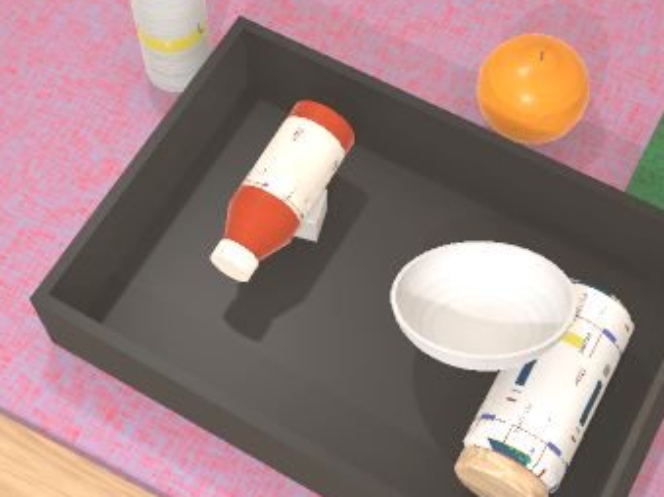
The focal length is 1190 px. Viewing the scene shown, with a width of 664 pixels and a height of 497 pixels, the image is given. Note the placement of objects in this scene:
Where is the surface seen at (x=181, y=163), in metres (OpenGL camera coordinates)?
(-0.111, 0.062, -0.870)

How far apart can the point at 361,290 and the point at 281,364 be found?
0.079m

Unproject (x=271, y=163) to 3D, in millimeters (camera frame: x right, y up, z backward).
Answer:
(-41, 57, -803)

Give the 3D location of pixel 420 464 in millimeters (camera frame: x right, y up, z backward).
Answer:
(57, -141, -791)

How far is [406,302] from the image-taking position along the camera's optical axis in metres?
0.781

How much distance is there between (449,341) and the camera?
2.523 ft

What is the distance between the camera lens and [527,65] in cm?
84.6

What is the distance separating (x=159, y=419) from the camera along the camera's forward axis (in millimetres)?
806

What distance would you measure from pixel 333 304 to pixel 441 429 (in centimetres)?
11.5

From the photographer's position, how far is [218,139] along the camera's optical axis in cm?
90.0

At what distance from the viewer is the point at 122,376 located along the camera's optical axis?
31.61 inches

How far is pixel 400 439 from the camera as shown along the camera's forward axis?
31.45 inches

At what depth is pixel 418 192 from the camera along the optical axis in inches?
34.69

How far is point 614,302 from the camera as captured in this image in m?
0.777
